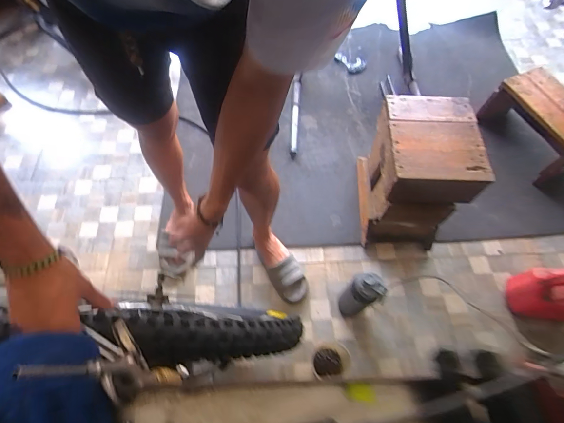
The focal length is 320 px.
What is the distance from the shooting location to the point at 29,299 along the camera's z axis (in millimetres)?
345

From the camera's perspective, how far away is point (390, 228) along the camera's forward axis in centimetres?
113.8

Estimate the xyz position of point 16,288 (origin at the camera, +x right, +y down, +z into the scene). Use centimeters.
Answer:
(-29.9, 8.6, 34.8)

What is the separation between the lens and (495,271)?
1.206m

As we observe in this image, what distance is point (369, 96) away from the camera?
5.194 ft

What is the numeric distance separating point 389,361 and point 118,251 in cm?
105.2

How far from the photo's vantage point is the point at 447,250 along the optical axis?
4.118ft

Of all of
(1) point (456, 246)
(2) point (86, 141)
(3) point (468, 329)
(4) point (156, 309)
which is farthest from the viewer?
(2) point (86, 141)

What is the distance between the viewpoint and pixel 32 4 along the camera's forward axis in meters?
1.437

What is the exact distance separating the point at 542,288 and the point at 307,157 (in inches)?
36.62

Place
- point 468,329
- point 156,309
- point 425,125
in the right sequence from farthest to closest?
point 468,329, point 425,125, point 156,309

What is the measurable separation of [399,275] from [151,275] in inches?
35.96

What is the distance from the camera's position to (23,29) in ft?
5.832

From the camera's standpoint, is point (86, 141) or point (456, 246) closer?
point (456, 246)

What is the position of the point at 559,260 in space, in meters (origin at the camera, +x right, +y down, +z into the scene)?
(1.027, 0.182, 1.241)

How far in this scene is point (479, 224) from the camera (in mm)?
1284

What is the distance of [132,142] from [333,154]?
3.014ft

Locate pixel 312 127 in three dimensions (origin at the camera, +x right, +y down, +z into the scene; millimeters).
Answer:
(136, -382, 1475)

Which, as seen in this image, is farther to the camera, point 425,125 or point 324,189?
point 324,189

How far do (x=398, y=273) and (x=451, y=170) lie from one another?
0.450 metres

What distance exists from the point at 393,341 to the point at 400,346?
0.025m

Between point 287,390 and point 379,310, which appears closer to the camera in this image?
point 287,390

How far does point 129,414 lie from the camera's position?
0.229 meters
